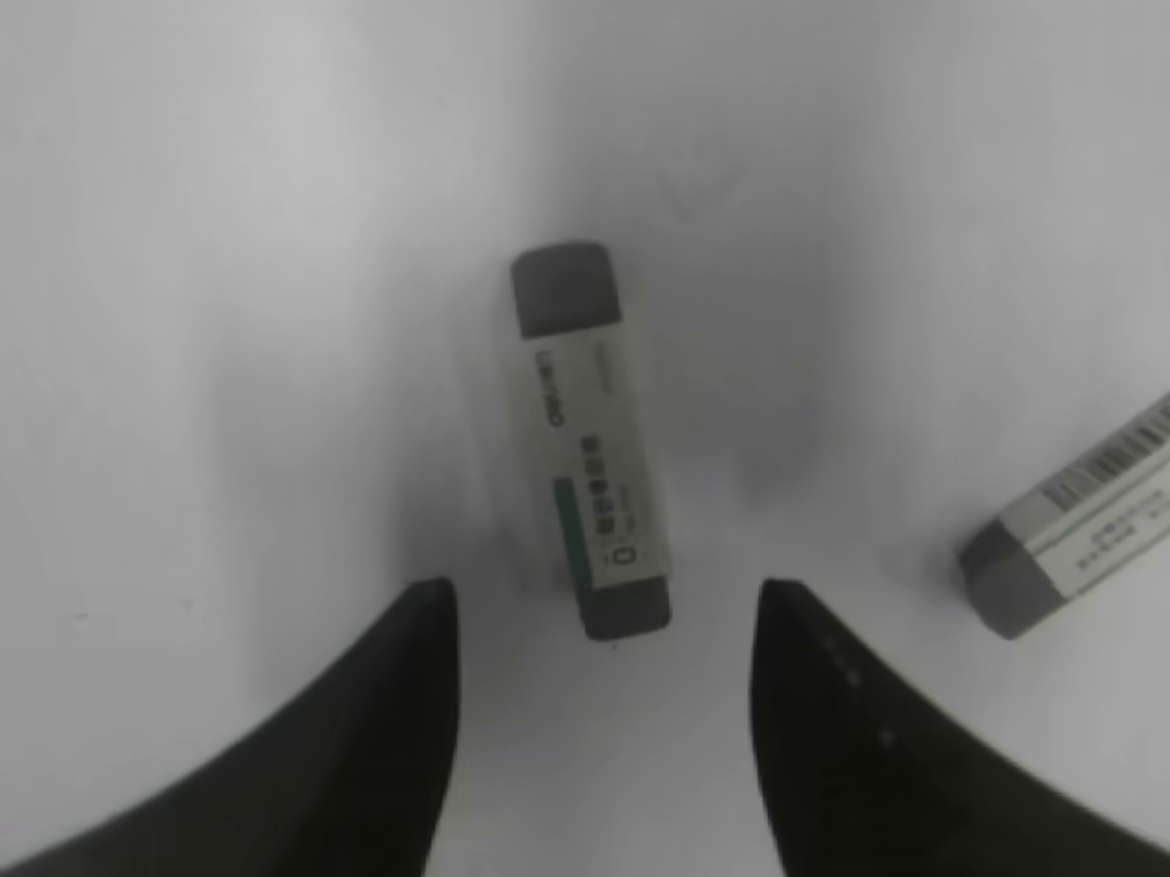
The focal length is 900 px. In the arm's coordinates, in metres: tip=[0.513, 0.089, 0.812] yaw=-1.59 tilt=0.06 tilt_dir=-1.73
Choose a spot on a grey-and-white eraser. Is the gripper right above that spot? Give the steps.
Grey-and-white eraser: at (589, 441)
Where the gripper would land: (590, 543)
Gap right in the image ≈ 0.000 m
Gap up in the image ≈ 0.018 m
Image right, in the arm's axes = (cos(yaw), sin(yaw)) = (cos(-1.59), sin(-1.59)) = (-0.019, -1.000)
Image up, in the arm's axes = (-sin(yaw), cos(yaw)) = (1.000, -0.019)
Move = gap right × image right + gap up × image up = 0.000 × (-0.019, -1.000) + 0.018 × (1.000, -0.019) = (0.018, 0.000) m
Goal = tip + move = (0.513, 0.089) + (0.018, 0.000) = (0.531, 0.089) m
Length of the move = √(0.018² + 0.000²) = 0.018 m
Lined up (within 0.02 m)? 0.018 < 0.02, so yes
